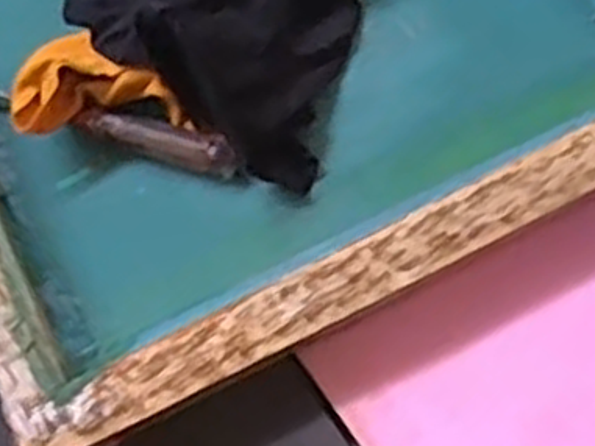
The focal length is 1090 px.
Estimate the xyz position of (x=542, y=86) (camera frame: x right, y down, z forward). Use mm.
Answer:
(153, -86, 682)

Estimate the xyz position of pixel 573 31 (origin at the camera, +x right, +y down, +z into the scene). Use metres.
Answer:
(0.176, -0.122, 0.694)

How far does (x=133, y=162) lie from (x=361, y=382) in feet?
0.61

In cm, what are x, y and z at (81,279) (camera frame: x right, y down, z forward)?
(-12.7, 3.3, 64.2)

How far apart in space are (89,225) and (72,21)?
0.13 m

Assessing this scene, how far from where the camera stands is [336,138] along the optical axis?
66.6cm

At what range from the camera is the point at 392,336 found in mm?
641

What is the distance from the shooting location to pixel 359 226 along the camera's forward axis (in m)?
0.65

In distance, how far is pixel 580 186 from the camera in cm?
61.9

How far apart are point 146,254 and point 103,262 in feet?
0.08

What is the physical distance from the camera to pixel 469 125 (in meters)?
0.67

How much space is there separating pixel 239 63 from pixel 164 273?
133mm

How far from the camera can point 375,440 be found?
609mm

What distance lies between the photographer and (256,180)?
64.6cm

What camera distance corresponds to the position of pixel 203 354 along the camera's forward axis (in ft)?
1.94

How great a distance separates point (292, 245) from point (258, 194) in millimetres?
37

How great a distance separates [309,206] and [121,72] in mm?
138

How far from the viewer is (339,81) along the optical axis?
0.68 m
